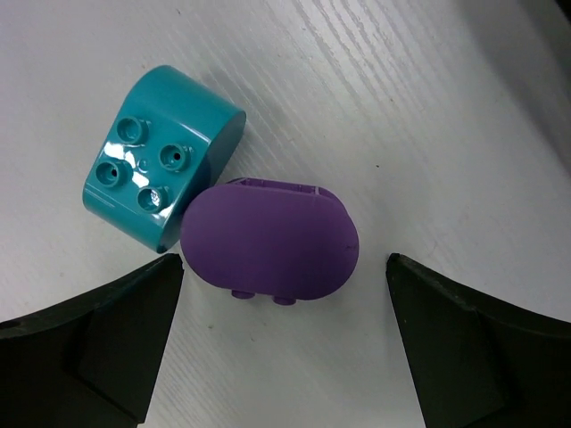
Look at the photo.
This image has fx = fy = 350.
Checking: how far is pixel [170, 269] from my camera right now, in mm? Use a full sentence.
Pixel [170, 269] appears at a camera distance of 136 mm.
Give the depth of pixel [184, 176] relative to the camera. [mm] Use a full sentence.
Pixel [184, 176] has a depth from the camera of 114 mm.
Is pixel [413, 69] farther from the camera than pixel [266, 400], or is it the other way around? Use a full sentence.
From the camera's viewpoint, the farther of pixel [413, 69] and pixel [266, 400] is pixel [266, 400].
